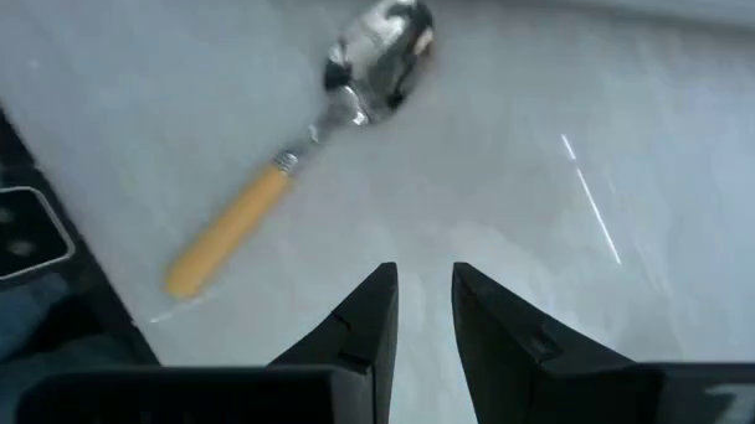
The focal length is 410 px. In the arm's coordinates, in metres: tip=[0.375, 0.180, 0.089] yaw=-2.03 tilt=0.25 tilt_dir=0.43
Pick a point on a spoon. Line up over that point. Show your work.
Spoon: at (299, 146)
Where the gripper would land: (454, 217)
Gap right in the picture ≈ -0.077 m
Gap up in the picture ≈ 0.033 m
Picture right, in the arm's axes = (cos(yaw), sin(yaw)) = (cos(-2.03), sin(-2.03)) = (-0.443, -0.896)
Picture up, in the arm's axes = (-sin(yaw), cos(yaw)) = (0.896, -0.443)
Move = gap right · picture right + gap up · picture up = -0.077 · (-0.443, -0.896) + 0.033 · (0.896, -0.443) = (0.064, 0.054) m
New position = tip + move = (0.375, 0.180) + (0.064, 0.054) = (0.439, 0.234) m
Length of the move = √(0.064² + 0.054²) = 0.084 m
Lined up before moving (within 0.02 m)? 0.084 ≥ 0.02, so no
